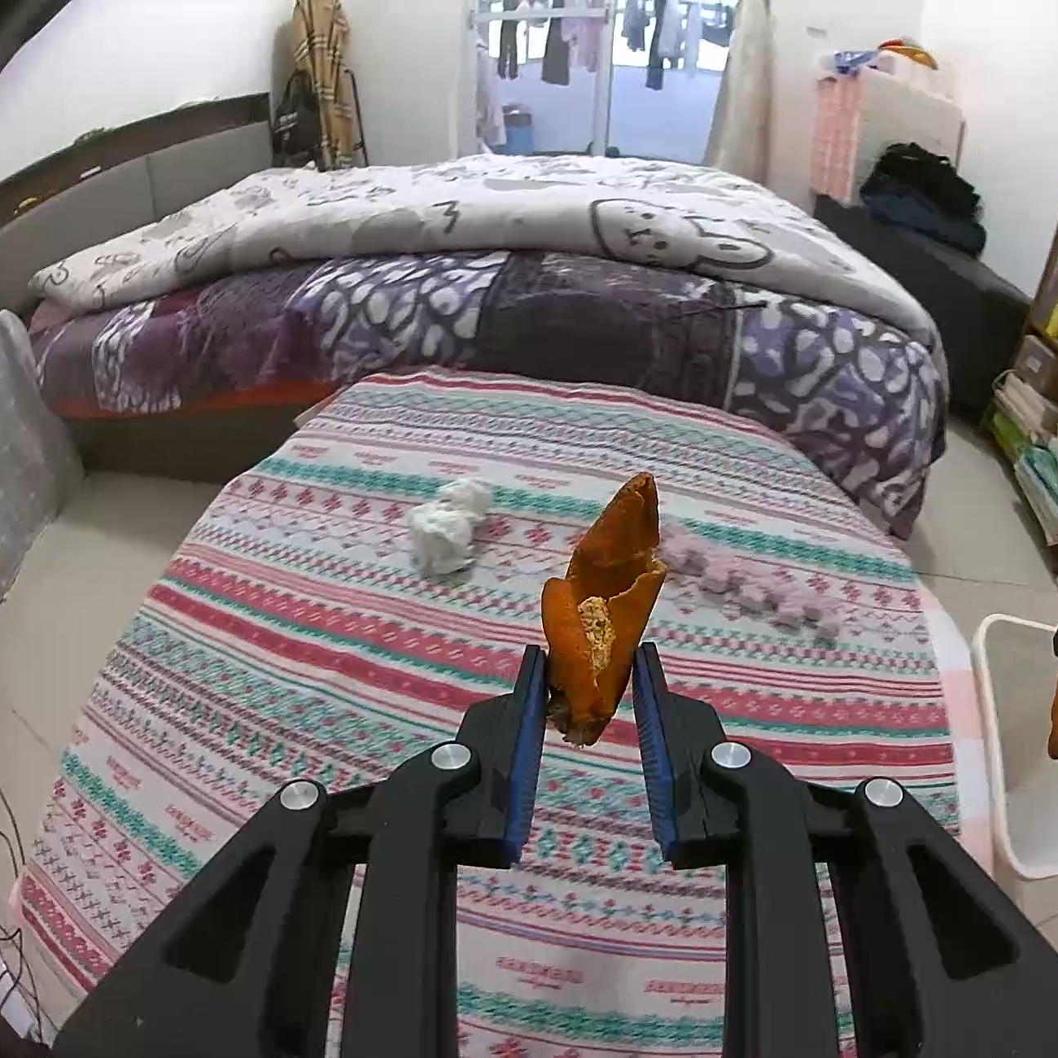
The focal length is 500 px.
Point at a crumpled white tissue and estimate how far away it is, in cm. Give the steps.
Pixel: (446, 529)
Edges: (443, 485), (464, 570)
Size in the image = sqrt((464 - 443)**2 + (570 - 485)**2) = 88 px
True size ~ 5.7 cm
Depth = focal length * true size / size in the image = 500 * 5.7 / 88 = 32.4 cm
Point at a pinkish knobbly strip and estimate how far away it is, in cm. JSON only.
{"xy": [749, 585], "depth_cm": 31.4}
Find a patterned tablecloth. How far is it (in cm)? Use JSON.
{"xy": [316, 652], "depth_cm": 27.0}
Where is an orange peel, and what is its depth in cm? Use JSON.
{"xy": [604, 598], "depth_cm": 11.7}
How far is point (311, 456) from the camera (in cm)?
38.2
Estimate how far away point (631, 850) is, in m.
0.21
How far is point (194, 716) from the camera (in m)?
0.23
